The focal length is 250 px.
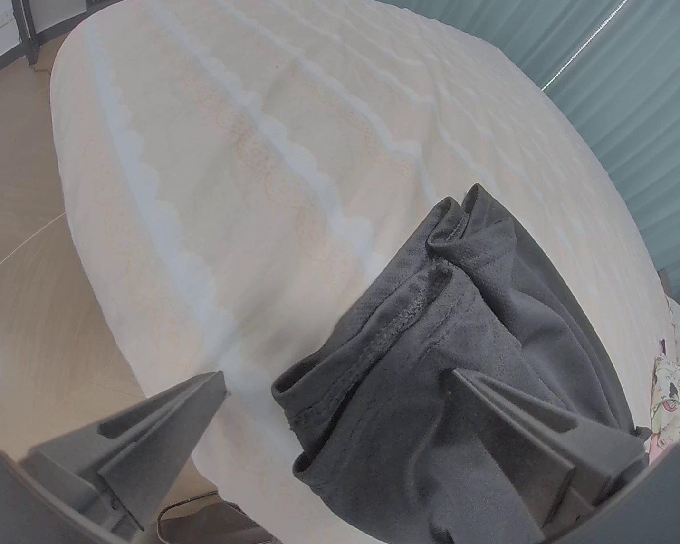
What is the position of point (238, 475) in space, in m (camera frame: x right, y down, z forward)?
(-0.039, 0.081, 0.077)

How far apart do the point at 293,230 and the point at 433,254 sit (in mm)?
71

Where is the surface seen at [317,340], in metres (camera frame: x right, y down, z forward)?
(-0.009, 0.028, 0.099)

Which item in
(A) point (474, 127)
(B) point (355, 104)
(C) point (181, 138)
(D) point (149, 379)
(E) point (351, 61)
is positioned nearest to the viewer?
(D) point (149, 379)

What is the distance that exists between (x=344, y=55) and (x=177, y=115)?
18.0 cm

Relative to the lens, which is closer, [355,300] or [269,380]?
[269,380]

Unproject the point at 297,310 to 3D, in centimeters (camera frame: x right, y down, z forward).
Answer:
(-1.8, 1.6, 10.0)

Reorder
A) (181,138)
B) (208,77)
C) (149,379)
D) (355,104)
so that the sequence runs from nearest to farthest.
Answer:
(149,379) → (181,138) → (208,77) → (355,104)

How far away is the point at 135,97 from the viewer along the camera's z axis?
10.2cm

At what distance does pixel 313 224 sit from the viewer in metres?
0.116

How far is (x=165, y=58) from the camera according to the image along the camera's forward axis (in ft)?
0.392

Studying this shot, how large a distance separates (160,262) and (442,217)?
0.147 m

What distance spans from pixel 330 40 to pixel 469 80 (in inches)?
9.50

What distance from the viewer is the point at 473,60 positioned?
38.5 centimetres

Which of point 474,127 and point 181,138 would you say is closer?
point 181,138

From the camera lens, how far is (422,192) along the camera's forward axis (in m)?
0.152

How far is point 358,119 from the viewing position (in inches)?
6.14

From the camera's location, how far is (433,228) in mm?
134

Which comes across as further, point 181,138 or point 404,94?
point 404,94

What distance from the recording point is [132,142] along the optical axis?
0.312 ft

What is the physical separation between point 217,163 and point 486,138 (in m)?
0.266

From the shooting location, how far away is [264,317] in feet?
0.311

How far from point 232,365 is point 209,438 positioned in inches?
1.26
